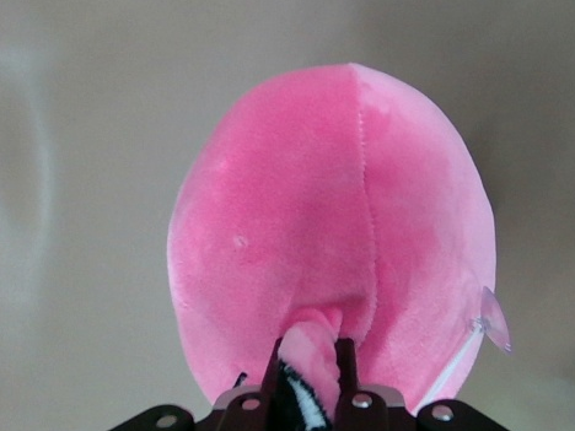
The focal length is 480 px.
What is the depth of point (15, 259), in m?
0.618
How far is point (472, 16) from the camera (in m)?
0.443
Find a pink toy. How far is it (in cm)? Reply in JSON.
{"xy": [332, 219], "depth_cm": 16.7}
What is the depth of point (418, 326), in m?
0.162
